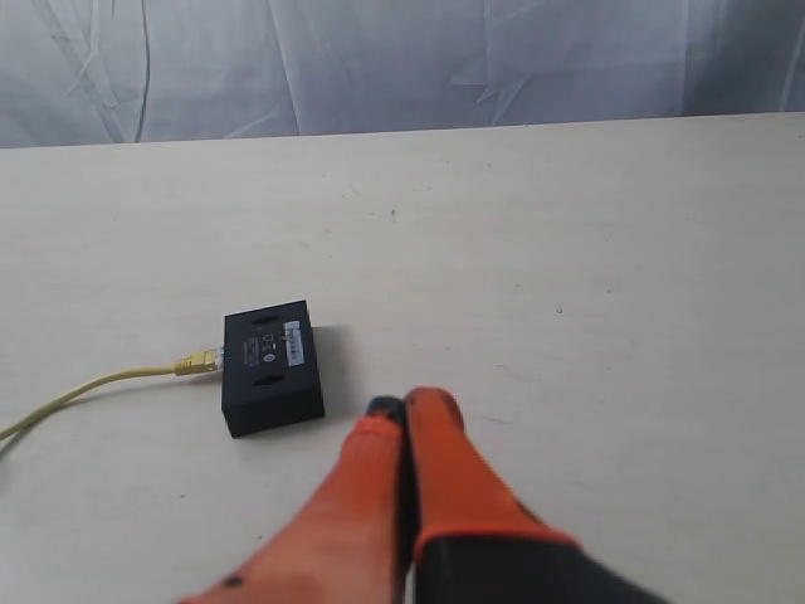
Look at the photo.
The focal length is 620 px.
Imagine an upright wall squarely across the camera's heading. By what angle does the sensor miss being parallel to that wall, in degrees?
38
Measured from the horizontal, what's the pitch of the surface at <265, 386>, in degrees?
2
